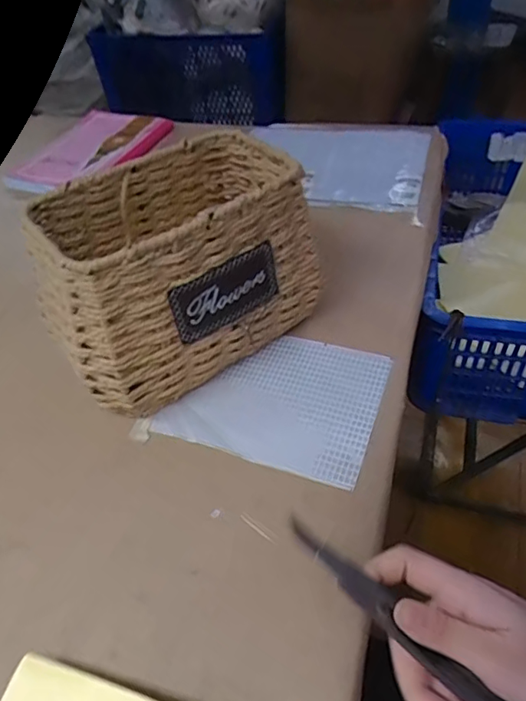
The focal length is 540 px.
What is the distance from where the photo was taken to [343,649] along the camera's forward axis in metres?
0.36

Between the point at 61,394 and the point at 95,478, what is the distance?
0.10m

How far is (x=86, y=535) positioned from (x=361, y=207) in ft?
1.70

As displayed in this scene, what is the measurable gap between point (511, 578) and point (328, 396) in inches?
39.09

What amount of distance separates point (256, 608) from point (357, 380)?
0.23 m

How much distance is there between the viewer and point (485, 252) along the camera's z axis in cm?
102.4

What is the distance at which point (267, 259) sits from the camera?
482mm

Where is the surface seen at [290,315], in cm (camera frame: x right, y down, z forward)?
(2.8, -3.5, 54.0)

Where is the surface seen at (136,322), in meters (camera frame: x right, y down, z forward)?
(-0.102, -0.022, 0.436)

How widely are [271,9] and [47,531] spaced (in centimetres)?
189.8

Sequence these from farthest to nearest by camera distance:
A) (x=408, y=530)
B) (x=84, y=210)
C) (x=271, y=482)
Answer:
(x=408, y=530) > (x=84, y=210) > (x=271, y=482)

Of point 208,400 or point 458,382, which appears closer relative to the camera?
point 208,400

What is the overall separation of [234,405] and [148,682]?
0.23 metres

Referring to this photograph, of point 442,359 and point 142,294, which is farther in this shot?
point 442,359

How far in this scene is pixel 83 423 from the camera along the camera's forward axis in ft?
1.67

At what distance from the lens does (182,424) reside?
50.1cm

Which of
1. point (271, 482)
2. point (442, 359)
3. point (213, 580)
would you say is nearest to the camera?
point (213, 580)

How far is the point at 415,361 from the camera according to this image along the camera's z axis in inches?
30.81

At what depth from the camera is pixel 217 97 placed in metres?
2.01

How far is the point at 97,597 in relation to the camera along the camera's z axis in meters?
0.40

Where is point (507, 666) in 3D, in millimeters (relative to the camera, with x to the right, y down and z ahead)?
(121, 157, 270)

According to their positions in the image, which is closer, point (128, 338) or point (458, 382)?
point (128, 338)

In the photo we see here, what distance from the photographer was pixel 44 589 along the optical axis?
40.7 centimetres
